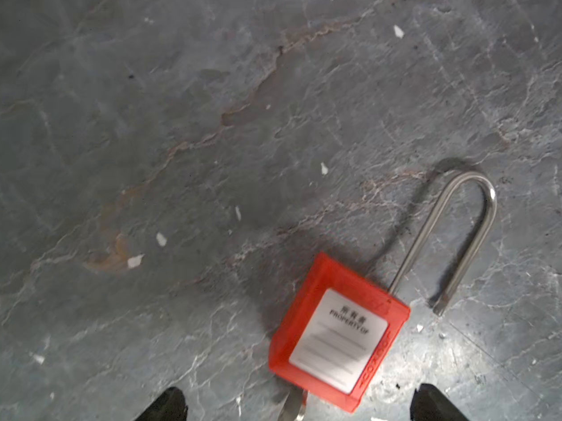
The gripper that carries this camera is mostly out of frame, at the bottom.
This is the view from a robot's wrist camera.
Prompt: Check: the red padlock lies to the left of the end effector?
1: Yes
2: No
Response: 2

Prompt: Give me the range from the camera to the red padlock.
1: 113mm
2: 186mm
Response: 1

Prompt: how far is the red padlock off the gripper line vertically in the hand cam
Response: Up by 6mm.

